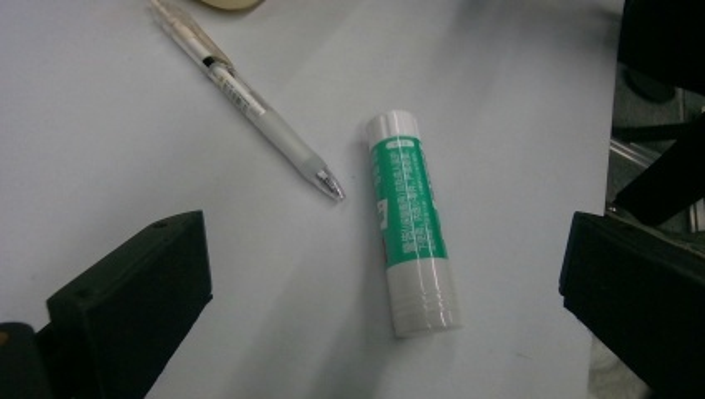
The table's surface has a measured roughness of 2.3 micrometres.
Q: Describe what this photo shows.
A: A white and green glue stick lies on a pale table, with a clear and white pen to its upper left. Dark gripper jaws come in from the left and right edges. Part of a beige object shows at the top, and the floor is visible past the table on the right.
Q: check: width of the green-and-white glue stick at (411, 225) < 1 cm?
A: Nope
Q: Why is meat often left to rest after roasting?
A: Resting lets the juices settle, so less runs out when the meat is cut.
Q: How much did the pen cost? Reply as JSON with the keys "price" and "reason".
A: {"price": null, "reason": "The photo doesn't show what the pen cost, so I can't tell."}
Q: What's the range from the camera to the green-and-white glue stick at (411, 225)? In centimeters, please.
A: ~14.2 cm
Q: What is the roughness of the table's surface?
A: 2.3 micrometres
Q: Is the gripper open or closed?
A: The gripper is open.
